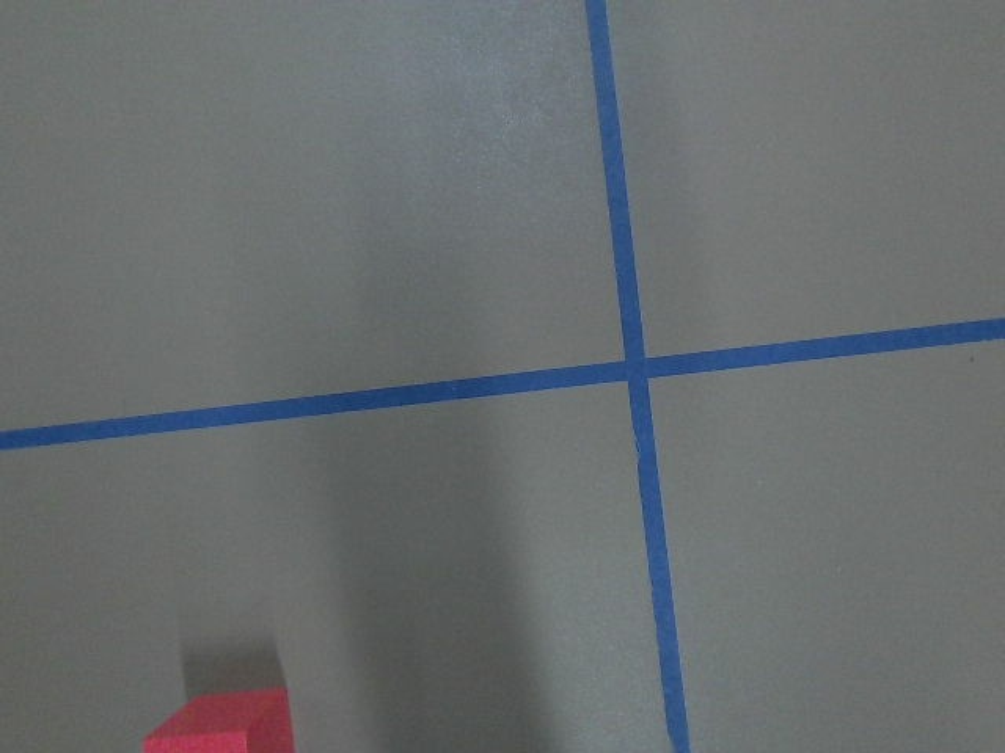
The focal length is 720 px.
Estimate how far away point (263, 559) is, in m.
0.380
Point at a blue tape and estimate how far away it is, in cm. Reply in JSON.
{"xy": [657, 552], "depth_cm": 36.6}
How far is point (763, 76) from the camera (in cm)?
36.5
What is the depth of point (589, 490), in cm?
36.8
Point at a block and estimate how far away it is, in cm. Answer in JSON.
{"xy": [228, 722], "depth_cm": 33.8}
